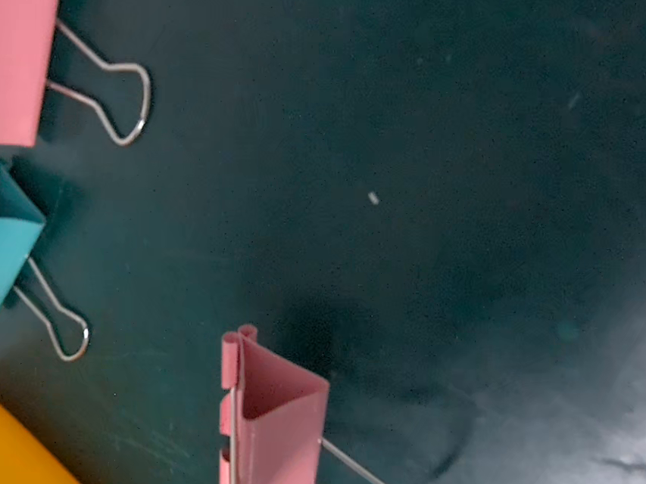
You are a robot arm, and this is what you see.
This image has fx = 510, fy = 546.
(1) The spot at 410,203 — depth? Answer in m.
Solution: 0.113 metres
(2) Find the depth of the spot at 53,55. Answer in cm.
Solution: 13.7 centimetres
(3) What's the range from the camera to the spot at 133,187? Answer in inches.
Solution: 5.3 inches
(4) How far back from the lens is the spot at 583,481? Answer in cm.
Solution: 11.1 centimetres
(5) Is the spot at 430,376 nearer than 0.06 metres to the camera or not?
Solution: no
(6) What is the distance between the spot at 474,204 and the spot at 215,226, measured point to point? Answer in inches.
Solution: 2.3 inches
